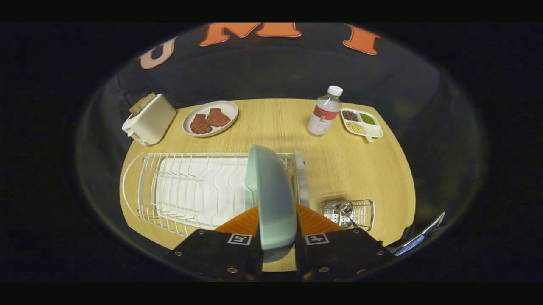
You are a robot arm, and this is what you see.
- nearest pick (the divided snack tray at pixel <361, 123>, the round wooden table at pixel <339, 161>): round wooden table
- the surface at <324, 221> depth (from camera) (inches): 3.7
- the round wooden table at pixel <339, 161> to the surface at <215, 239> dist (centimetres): 35.7
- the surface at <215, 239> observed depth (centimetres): 6.2
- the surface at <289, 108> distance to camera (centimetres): 45.4
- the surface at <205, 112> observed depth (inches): 16.9
